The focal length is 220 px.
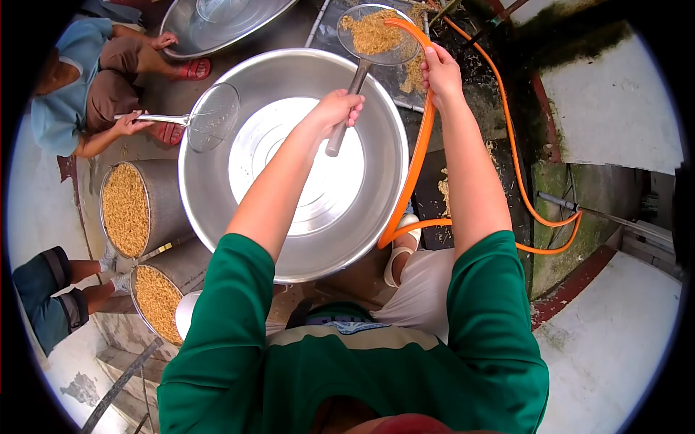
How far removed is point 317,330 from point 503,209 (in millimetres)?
287

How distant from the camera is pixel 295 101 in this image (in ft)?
2.203

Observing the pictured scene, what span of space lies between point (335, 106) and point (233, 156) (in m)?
0.540

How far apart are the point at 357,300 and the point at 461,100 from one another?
728 mm

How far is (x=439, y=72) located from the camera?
263mm

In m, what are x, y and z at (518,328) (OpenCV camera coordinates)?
(0.176, 0.114, 0.160)

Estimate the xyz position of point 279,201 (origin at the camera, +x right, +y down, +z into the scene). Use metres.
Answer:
(-0.090, -0.022, 0.278)

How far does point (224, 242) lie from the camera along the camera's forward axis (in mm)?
238

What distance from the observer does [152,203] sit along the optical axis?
1.333ft

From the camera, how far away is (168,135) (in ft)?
1.973

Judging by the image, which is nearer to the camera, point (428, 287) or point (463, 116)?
point (463, 116)

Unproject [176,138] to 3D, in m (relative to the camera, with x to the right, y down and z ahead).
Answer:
(-0.670, -0.311, 0.635)

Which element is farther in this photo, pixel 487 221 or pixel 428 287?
pixel 428 287

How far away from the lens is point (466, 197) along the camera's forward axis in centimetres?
26.7

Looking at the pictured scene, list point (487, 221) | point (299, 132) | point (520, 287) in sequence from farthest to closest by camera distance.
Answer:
point (299, 132) > point (487, 221) > point (520, 287)

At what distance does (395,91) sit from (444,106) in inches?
19.05

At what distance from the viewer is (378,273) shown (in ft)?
2.534

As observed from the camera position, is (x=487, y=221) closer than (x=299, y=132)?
Yes

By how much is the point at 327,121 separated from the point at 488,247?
0.944 feet

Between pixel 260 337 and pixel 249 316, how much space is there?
2.8 centimetres

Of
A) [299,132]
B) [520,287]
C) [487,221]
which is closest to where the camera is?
[520,287]

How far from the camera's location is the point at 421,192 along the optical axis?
706mm

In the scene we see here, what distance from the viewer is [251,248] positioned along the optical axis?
0.249 meters
